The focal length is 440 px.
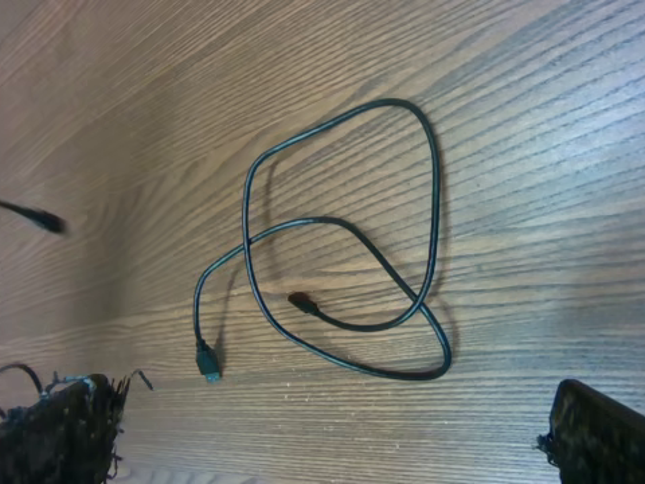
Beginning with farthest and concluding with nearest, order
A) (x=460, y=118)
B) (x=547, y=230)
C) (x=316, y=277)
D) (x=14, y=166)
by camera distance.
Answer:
(x=14, y=166)
(x=316, y=277)
(x=460, y=118)
(x=547, y=230)

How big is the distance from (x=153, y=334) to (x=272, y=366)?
150 mm

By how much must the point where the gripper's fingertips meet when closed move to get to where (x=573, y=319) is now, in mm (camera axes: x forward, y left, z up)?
(146, -138, -10)

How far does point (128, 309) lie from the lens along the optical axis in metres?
0.463

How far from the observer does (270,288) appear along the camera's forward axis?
0.358 meters

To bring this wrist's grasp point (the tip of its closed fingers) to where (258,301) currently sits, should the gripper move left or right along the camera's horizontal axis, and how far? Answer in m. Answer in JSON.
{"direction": "left", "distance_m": 0.054}

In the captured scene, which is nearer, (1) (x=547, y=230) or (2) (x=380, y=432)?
(1) (x=547, y=230)

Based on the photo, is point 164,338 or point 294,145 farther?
point 164,338

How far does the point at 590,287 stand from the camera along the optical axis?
0.235 metres

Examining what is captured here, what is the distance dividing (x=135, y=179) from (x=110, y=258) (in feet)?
0.309

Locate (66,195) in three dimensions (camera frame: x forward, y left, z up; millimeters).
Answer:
(513, 295, 53)

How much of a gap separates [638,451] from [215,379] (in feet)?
1.201

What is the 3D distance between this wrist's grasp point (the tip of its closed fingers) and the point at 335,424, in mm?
259

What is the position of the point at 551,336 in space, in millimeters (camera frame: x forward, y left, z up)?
(247, -133, -55)

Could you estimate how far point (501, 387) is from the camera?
0.264 metres

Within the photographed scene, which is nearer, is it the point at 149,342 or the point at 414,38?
the point at 414,38

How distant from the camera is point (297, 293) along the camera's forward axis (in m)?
0.344

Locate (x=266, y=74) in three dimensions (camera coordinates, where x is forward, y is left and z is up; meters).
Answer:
(0.347, 0.044, 0.133)

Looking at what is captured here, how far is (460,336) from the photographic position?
0.905 ft

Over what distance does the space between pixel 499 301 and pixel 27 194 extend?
0.574 m

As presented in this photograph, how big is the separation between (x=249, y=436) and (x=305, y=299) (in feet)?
0.463

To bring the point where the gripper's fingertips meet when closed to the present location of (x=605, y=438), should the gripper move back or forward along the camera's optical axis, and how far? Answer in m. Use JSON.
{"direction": "back", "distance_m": 0.020}

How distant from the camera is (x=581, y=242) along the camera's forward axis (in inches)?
9.28

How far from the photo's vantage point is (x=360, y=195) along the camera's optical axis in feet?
1.010

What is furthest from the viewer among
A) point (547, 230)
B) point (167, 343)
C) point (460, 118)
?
point (167, 343)

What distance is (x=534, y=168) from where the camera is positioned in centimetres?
24.7

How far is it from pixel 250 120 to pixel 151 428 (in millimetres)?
328
